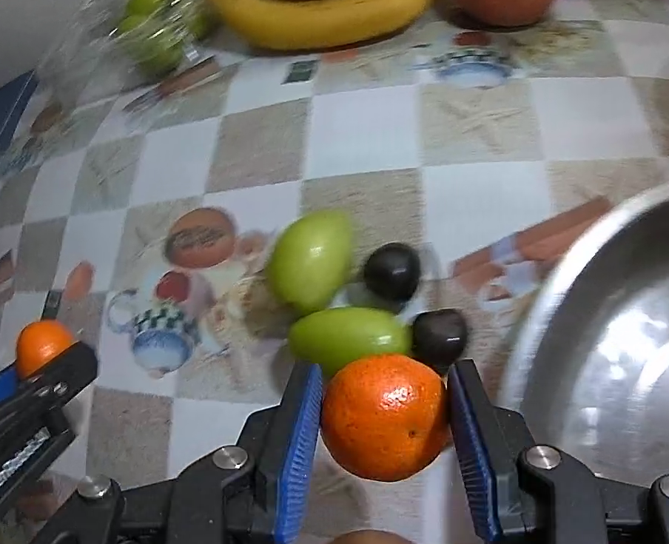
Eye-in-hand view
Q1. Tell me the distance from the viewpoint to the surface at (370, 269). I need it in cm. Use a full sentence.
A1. Relative to the camera, the surface at (370, 269) sits at a depth of 20 centimetres.

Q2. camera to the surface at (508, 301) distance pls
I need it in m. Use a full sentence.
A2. The distance from the camera to the surface at (508, 301) is 0.20 metres.

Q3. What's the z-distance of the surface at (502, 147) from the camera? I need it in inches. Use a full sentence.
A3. In camera coordinates, the surface at (502, 147) has a depth of 9 inches.

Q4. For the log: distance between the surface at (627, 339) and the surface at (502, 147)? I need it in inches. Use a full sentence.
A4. The straight-line distance between the surface at (627, 339) and the surface at (502, 147) is 5 inches.

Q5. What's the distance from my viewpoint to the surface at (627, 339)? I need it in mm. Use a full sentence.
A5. Seen from the camera, the surface at (627, 339) lies at a depth of 172 millimetres.

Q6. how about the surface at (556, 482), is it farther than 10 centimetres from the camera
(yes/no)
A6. No

